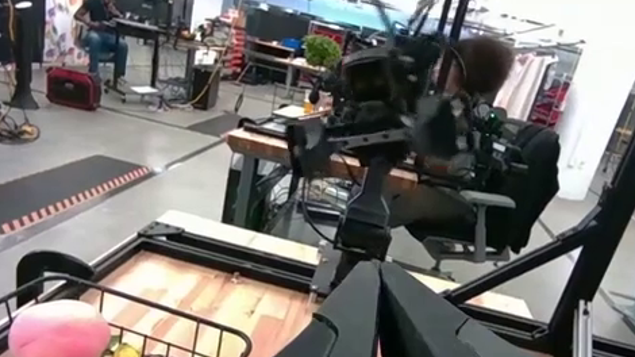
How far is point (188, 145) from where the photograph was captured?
431.2 cm

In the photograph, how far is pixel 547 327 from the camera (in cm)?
69.1

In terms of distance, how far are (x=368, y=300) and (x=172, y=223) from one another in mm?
823

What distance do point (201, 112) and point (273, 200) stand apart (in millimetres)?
3392

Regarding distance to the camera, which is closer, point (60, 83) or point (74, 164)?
point (74, 164)

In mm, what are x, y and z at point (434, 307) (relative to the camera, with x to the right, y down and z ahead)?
(21, 23, 76)

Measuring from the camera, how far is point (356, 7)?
5186 mm

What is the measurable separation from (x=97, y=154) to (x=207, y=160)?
2.850 feet

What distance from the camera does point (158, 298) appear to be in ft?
2.11

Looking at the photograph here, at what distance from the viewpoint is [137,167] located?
138.66 inches

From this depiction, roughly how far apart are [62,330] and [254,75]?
539.6 centimetres

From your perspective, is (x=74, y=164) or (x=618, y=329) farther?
(x=74, y=164)

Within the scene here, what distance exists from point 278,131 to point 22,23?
3.24 metres

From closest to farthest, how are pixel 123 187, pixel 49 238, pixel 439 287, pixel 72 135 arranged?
pixel 439 287 → pixel 49 238 → pixel 123 187 → pixel 72 135

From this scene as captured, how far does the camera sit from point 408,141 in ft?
1.41

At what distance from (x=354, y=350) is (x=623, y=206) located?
70.8 centimetres

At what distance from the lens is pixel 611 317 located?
8.804 feet

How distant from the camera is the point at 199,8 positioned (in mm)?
5409

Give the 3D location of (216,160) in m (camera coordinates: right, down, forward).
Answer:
(-0.910, -0.160, 4.074)

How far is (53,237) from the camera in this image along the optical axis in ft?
7.66

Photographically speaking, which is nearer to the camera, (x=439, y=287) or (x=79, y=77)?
(x=439, y=287)

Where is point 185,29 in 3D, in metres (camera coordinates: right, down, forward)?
(-1.541, -1.750, 5.365)

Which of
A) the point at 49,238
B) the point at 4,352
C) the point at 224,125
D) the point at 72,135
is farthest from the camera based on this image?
the point at 224,125
